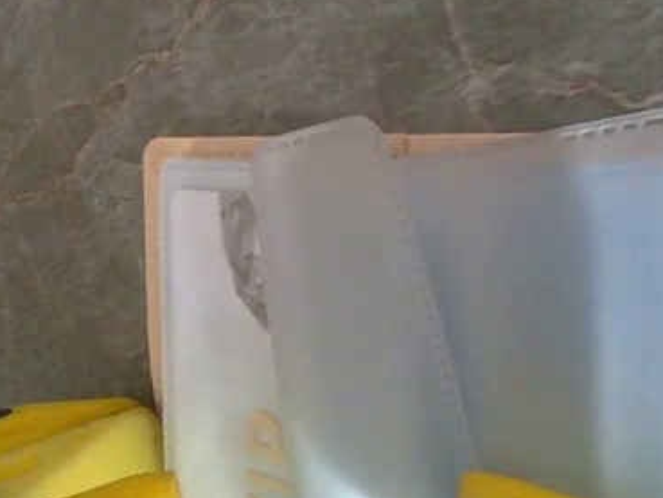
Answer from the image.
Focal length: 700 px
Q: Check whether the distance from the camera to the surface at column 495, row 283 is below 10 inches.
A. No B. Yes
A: B
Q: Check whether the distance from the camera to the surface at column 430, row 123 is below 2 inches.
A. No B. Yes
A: A
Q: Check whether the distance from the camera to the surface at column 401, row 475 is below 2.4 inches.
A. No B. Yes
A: A
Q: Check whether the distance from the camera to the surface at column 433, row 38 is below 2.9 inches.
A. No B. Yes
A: A
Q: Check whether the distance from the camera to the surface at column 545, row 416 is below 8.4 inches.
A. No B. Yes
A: B
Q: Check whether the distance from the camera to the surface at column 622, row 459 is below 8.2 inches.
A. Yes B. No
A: A
